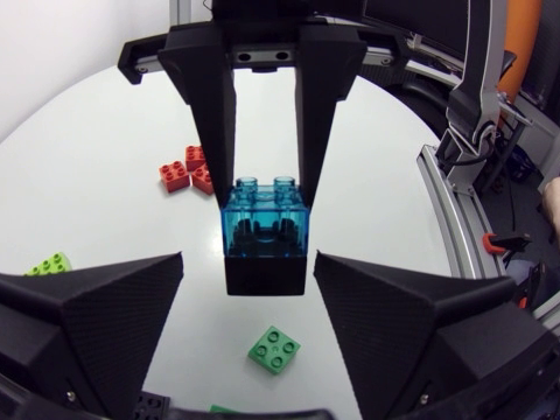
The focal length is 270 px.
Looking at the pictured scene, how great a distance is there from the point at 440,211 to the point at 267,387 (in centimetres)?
32.8

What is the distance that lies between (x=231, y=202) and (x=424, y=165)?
42.5 cm

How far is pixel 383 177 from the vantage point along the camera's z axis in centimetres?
39.6

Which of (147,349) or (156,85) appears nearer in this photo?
(147,349)

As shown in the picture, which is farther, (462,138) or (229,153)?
(462,138)

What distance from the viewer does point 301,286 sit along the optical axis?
101 mm

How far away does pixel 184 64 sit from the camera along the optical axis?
96 mm

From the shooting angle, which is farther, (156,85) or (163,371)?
(156,85)

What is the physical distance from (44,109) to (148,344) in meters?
0.690

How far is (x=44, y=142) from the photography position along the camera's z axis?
0.344 metres

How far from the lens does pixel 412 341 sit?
0.177 feet

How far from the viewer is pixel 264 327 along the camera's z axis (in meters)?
0.228

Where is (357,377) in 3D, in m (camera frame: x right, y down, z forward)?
(0.029, 0.060, 0.079)

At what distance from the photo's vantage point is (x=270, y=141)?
0.415 metres

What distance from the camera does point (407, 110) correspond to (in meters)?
0.606

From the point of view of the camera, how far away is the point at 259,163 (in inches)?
14.76

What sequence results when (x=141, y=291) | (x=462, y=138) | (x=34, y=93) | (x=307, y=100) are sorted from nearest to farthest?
(x=141, y=291) → (x=307, y=100) → (x=462, y=138) → (x=34, y=93)

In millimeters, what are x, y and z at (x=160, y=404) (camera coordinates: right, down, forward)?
(-85, 155, 150)

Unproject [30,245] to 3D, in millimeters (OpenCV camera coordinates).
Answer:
(-306, 54, 219)

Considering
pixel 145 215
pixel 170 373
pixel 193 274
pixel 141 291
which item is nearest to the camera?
pixel 141 291

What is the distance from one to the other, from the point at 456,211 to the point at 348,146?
0.214 metres

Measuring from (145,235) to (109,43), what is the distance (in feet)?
2.646

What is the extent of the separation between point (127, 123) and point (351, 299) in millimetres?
477
